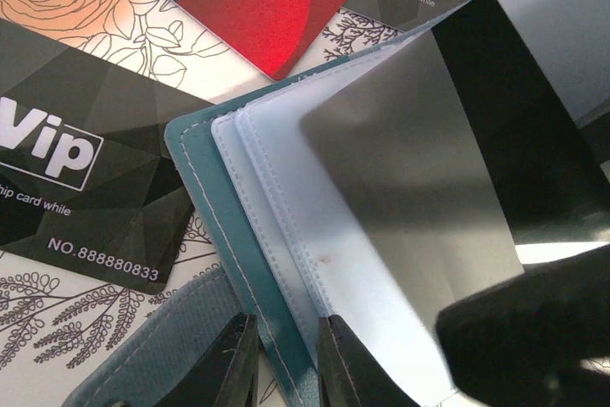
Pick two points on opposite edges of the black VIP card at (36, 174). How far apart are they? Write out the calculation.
True size ~ 5.3 cm
Opposite edges: (13, 253), (73, 49)
Size in the image = sqrt((73 - 13)**2 + (253 - 49)**2) = 213 px
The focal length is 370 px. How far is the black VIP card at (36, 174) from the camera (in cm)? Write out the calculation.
Depth = focal length * true size / size in the image = 370 * 5.3 / 213 = 9.2 cm
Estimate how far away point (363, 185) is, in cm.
9.7
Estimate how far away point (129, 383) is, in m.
0.088
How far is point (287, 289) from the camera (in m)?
0.095
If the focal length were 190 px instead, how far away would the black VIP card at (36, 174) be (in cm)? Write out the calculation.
Depth = focal length * true size / size in the image = 190 * 5.3 / 213 = 4.7 cm
